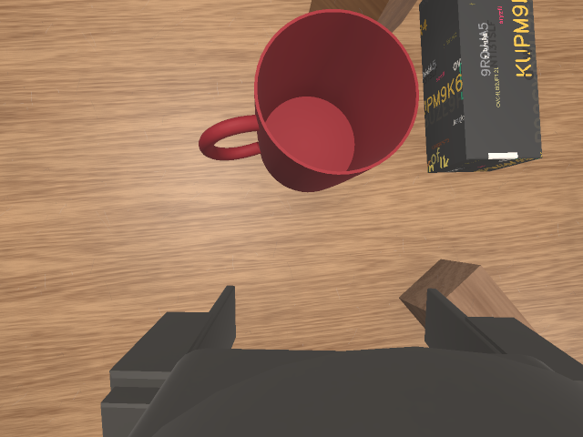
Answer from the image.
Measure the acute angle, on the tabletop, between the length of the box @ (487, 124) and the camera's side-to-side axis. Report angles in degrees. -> 88
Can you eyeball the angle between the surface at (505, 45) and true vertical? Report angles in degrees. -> 90
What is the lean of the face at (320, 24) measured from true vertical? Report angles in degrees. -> 0
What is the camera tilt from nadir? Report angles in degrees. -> 6
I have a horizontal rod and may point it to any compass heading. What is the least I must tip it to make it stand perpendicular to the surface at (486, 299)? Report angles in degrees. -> 90
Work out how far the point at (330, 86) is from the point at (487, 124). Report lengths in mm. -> 126
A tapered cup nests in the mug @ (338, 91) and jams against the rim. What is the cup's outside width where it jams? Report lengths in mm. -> 91
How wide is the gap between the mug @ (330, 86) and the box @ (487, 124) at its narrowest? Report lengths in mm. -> 65
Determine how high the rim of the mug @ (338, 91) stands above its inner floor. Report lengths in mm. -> 119
